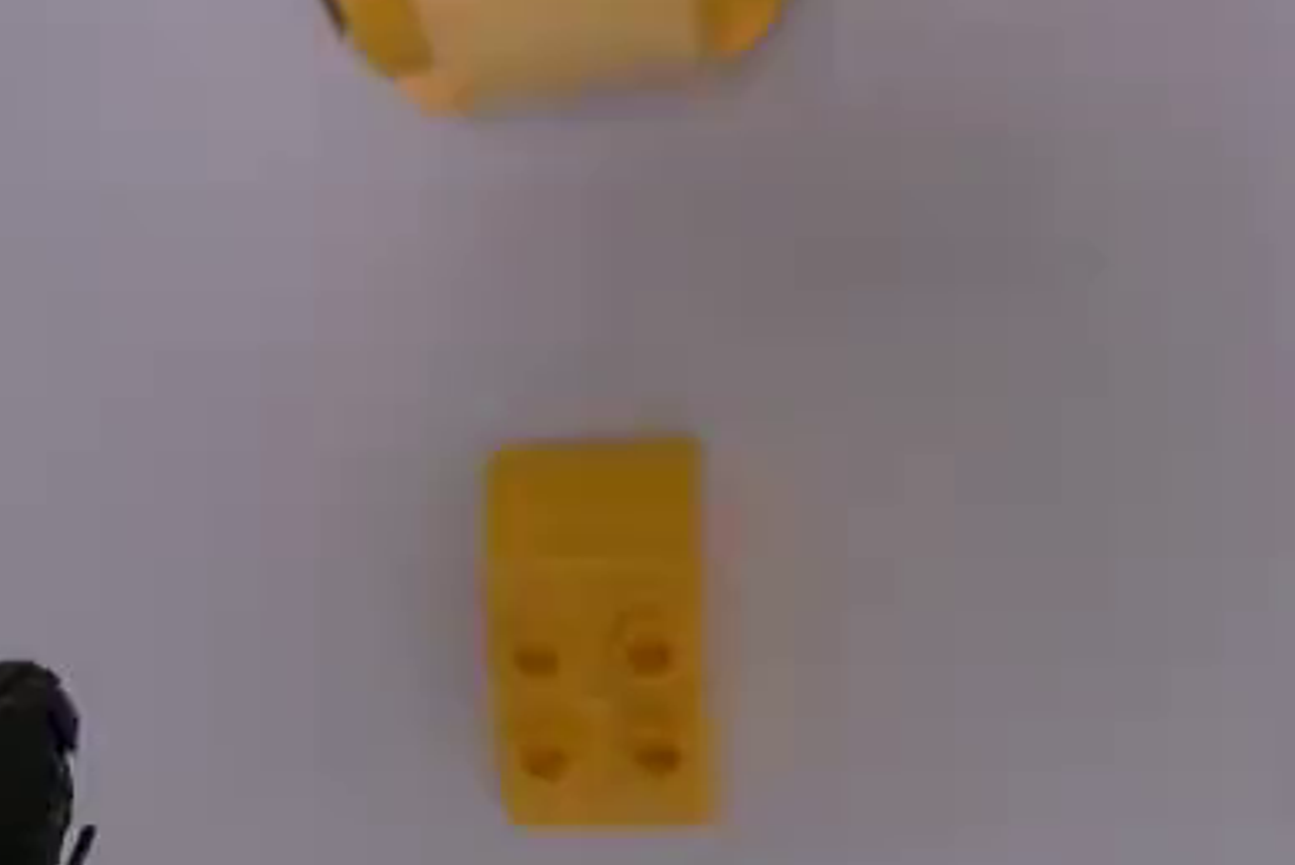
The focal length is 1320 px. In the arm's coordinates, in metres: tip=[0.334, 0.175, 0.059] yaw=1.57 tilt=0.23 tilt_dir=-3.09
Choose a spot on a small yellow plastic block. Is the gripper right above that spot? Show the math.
Small yellow plastic block: at (595, 589)
Spot straight below the gripper: (709, 346)
Offset right in the picture ~ -0.015 m
Offset up in the picture ~ -0.025 m
Picture right, in the arm's axes = (cos(yaw), sin(yaw)) = (cos(1.57), sin(1.57)) = (0.001, 1.000)
Picture up, in the arm's axes = (-sin(yaw), cos(yaw)) = (-1.000, 0.001)
Move = offset right * picture right + offset up * picture up = -0.015 * (0.001, 1.000) + (-0.025) * (-1.000, 0.001) = (0.025, -0.015) m
Goal = tip + move = (0.334, 0.175) + (0.025, -0.015) = (0.359, 0.160) m
Distance to move = sqrt(0.025**2 + (-0.015)**2) = 0.029 m
Lined up (within 0.02 m)? 0.029 >= 0.02, so no
